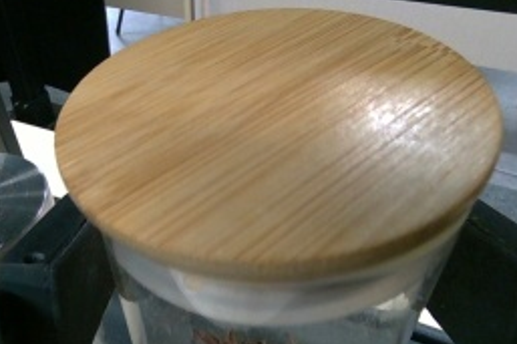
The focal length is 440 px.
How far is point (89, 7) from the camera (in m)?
1.073
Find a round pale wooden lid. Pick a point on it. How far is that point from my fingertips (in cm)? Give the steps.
Where the fingertips would meet: pixel (257, 204), depth ≈ 11.2 cm
Round pale wooden lid: pixel (278, 141), depth ≈ 5.1 cm
Ahead = object depth - fingertip depth = 5.1 - 11.2 = -6.1 cm
Right of the fingertips ≈ -0.2 cm
Down from the fingertips ≈ -1.1 cm
Total distance = √(ahead² + right² + down²) = √((-6.1)² + (-0.2)² + (-1.1)²) = 6.2 cm
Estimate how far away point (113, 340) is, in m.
0.210
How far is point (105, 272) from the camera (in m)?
0.084
